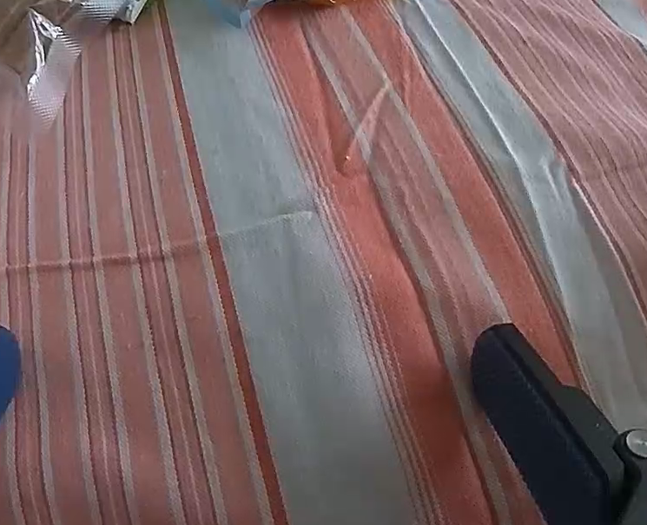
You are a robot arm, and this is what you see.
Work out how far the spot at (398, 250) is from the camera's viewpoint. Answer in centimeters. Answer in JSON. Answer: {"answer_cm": 14.2}
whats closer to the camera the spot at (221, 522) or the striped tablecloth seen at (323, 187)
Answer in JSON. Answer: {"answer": "spot at (221, 522)"}
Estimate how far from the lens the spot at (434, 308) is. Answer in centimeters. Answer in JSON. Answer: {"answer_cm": 13.6}
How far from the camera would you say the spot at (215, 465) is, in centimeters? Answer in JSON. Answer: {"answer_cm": 11.2}
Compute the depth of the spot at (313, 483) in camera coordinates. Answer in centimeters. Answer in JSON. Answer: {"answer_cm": 11.3}
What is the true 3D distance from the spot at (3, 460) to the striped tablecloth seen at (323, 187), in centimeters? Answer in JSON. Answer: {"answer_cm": 11.0}
